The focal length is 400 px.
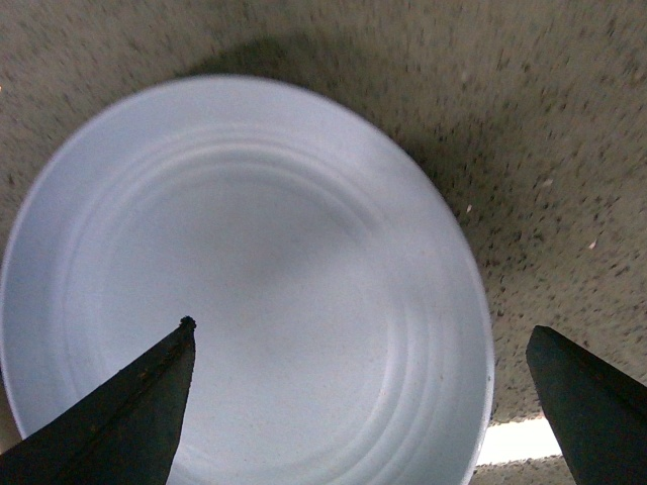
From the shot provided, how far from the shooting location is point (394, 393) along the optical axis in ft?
0.551

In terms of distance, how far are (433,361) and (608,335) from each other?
2.65 inches

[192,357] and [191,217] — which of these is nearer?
[192,357]

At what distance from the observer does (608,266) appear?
0.500ft

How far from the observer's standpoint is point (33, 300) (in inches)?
7.51

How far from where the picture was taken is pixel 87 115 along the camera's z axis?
203 millimetres

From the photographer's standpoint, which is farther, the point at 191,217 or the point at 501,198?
the point at 191,217

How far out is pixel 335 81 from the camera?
17.2 centimetres

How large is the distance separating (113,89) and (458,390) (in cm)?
20.9

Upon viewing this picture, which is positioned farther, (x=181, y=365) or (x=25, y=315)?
(x=25, y=315)

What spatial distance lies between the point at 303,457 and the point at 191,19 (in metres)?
0.208

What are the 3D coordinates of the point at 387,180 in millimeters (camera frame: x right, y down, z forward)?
(24, -25, 152)

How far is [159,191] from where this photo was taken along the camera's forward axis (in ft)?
0.606

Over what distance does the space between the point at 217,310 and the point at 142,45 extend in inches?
5.25

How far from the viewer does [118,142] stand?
17.2cm

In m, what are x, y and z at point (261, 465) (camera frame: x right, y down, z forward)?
(-0.029, 0.101, 0.185)

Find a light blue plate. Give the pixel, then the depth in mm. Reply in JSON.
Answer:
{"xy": [244, 274], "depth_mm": 179}

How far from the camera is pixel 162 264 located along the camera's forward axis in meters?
0.189
